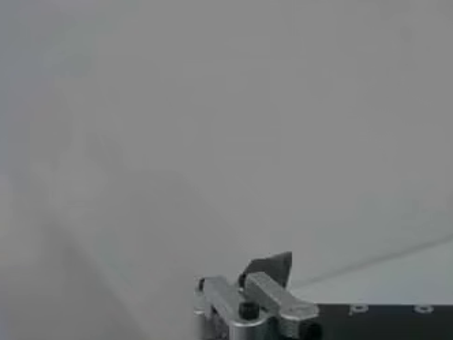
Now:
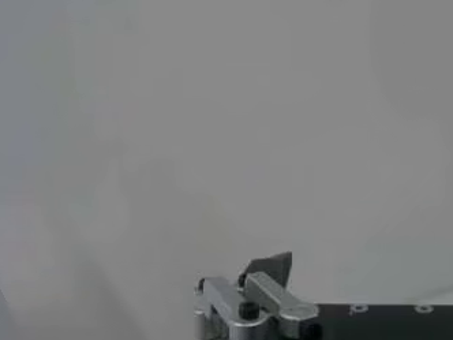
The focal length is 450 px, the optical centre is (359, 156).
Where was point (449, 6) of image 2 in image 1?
out of view
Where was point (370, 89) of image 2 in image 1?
[335, 54]
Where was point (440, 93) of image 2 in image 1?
[403, 59]
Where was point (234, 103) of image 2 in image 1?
[199, 65]
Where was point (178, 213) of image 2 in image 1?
[143, 175]
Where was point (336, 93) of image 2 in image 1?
[301, 57]
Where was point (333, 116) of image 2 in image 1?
[299, 80]
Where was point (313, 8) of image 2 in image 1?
out of view
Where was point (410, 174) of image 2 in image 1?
[373, 138]
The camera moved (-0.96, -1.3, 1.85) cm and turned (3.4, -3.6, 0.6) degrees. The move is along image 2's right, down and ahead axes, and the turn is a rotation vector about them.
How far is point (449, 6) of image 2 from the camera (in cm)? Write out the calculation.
In image 1: out of view, so can't triangulate
Depth ≈ 61.2 cm
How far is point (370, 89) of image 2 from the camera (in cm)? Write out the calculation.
In image 1: (335, 54)
Lens distortion: small
Without the rotation = (335, 54) rotated by (-3.4, 3.6, -0.6) degrees = (363, 82)
Parallax in x = 363 − 370 = -7 px, too small to triangulate
Depth ≈ 63.2 cm
